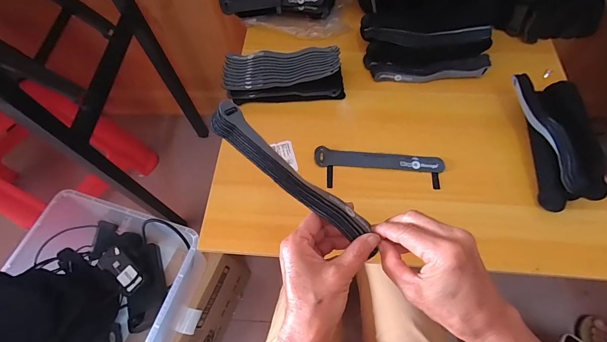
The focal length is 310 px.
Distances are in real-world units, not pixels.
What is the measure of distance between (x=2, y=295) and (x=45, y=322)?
0.075 metres

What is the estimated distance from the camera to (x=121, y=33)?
25.83 inches

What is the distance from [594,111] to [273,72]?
1.022 m

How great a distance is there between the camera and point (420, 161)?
18.97 inches

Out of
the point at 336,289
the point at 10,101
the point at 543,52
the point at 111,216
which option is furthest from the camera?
the point at 111,216

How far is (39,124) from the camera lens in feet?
1.509

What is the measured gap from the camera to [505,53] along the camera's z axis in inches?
24.68

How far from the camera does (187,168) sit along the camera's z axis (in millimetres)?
1168

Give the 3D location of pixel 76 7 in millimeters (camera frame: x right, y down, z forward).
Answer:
(-424, -305, 575)

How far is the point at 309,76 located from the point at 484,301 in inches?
15.95

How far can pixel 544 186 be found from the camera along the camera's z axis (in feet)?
1.437

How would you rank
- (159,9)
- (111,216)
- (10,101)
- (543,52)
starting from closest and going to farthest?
1. (10,101)
2. (543,52)
3. (111,216)
4. (159,9)

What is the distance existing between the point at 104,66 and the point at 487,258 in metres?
0.754

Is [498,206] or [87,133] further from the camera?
[87,133]

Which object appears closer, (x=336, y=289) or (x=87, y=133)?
(x=336, y=289)

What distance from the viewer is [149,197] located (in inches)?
29.15

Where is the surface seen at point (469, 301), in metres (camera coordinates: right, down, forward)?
(0.124, 0.098, 0.230)

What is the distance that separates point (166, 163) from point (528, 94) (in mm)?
1070

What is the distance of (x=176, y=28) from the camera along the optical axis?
0.833 meters

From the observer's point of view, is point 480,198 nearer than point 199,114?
Yes

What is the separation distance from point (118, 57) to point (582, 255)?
2.859ft

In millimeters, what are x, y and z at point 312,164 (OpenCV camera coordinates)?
(15, -11, 493)

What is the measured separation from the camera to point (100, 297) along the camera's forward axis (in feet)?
1.771
